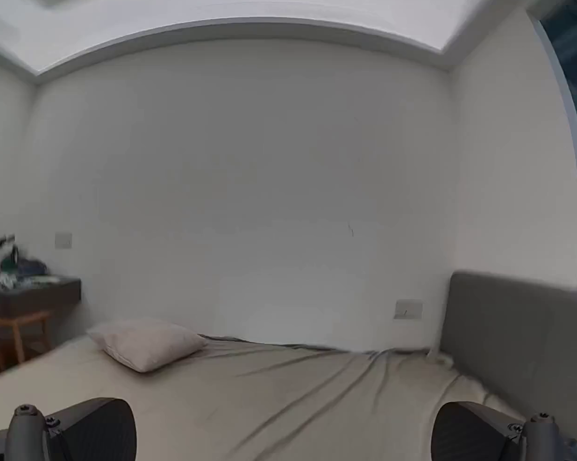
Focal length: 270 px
camera to point (481, 156) distance pls
Measure in m. 1.2 m
camera to point (395, 314) distance pls
Measure in m. 1.4 m
camera to point (87, 193) distance pls
Measure in m. 1.4 m
camera to point (418, 379) distance pls
Measure in m. 1.0 m
camera to point (441, 396) distance pls
Measure in m. 0.8 m
camera to point (260, 134) distance pls
Measure in m. 1.4 m
